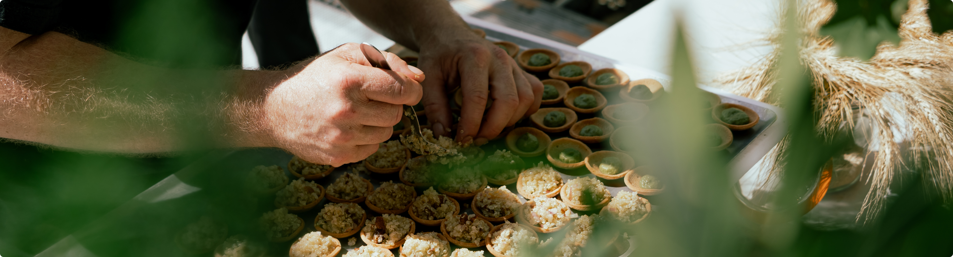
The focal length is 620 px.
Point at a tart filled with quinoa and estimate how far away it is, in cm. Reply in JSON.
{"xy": [387, 230], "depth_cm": 46.8}
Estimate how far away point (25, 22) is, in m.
0.38
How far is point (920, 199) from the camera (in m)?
0.16
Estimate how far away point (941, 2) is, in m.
0.32
